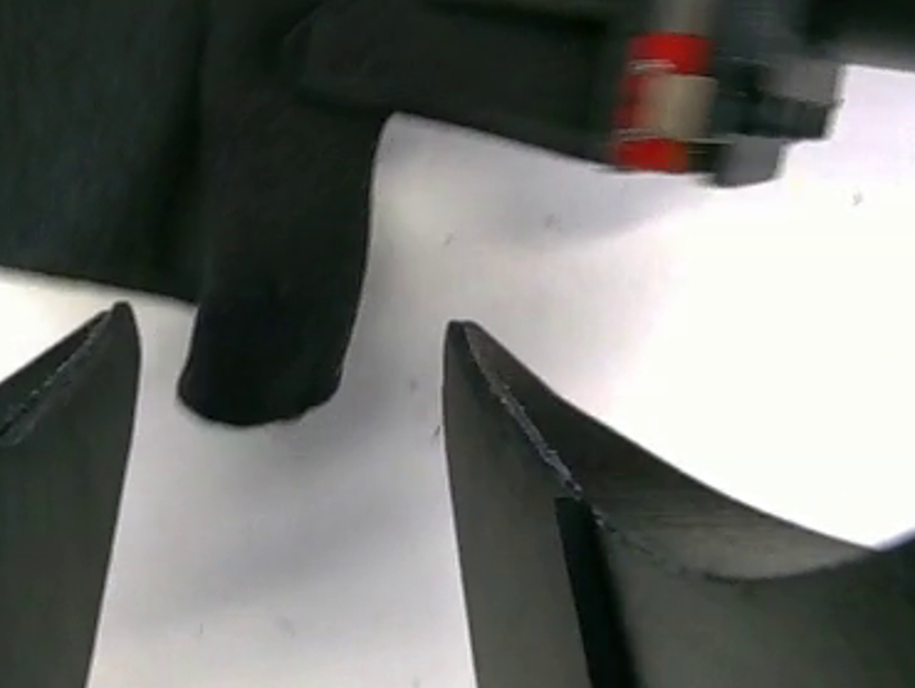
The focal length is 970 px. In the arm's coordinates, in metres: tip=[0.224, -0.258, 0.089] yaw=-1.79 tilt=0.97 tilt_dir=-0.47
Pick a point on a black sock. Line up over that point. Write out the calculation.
Black sock: at (16, 58)
Going straight down, the gripper lands at: (212, 320)
Offset right in the picture ≈ -0.040 m
Offset up in the picture ≈ 0.056 m
Picture right, in the arm's axes = (cos(yaw), sin(yaw)) = (cos(-1.79), sin(-1.79)) = (-0.217, -0.976)
Picture up, in the arm's axes = (-sin(yaw), cos(yaw)) = (0.976, -0.217)
Move = offset right · picture right + offset up · picture up = -0.040 · (-0.217, -0.976) + 0.056 · (0.976, -0.217) = (0.063, 0.027) m
Target = tip + move = (0.224, -0.258) + (0.063, 0.027) = (0.287, -0.231) m
Distance to move = √(0.063² + 0.027²) = 0.069 m
Lined up already (within 0.02 m)? 0.069 ≥ 0.02, so no
